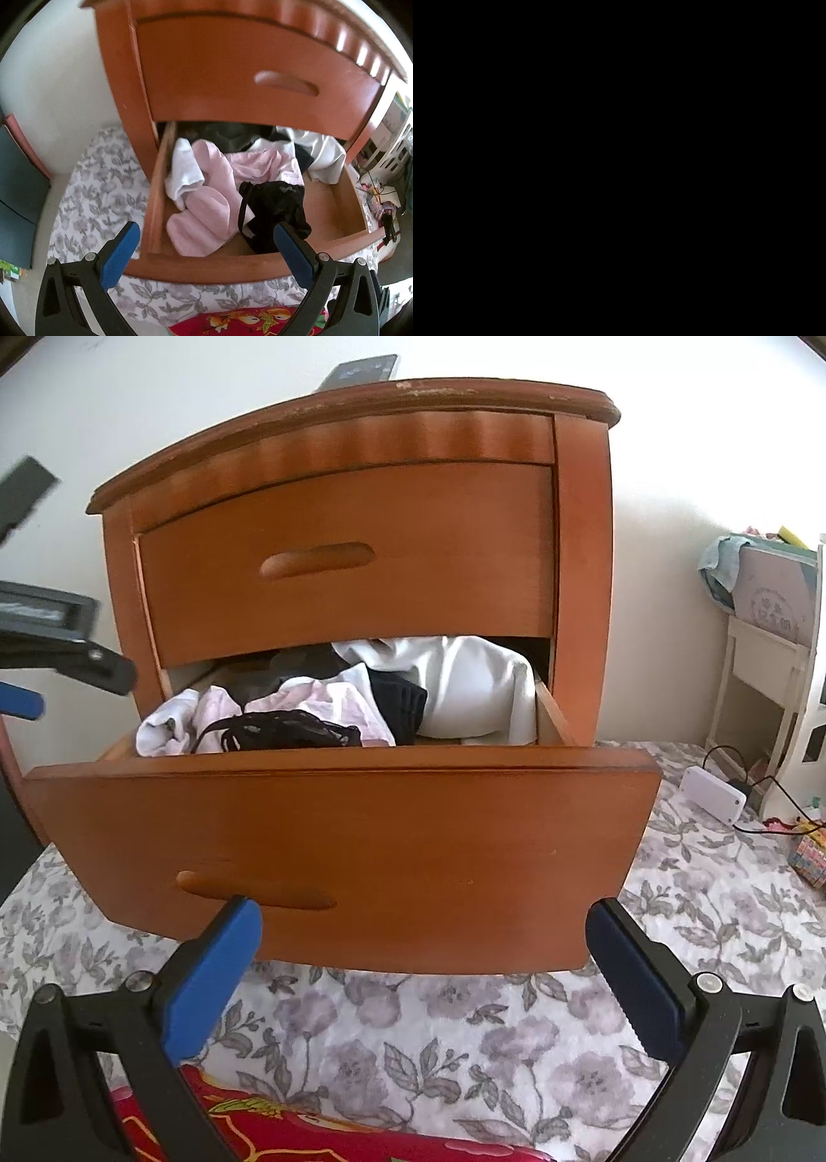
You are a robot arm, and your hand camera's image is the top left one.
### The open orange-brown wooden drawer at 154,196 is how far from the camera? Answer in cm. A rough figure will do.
19 centimetres

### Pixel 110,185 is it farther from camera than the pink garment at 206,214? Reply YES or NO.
YES

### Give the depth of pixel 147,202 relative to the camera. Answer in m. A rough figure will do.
0.18 metres

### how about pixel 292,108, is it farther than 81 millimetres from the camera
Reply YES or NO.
YES

